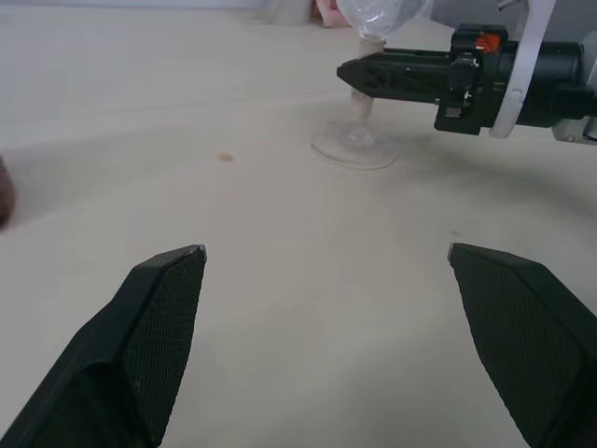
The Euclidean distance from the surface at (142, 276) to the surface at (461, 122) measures 21.9 centimetres.
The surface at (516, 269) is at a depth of 7.6 centimetres.
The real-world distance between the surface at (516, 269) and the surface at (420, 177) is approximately 22.1 centimetres.
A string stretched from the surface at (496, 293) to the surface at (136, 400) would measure 7.5 centimetres.
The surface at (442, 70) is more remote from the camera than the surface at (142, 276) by 14.9 centimetres.
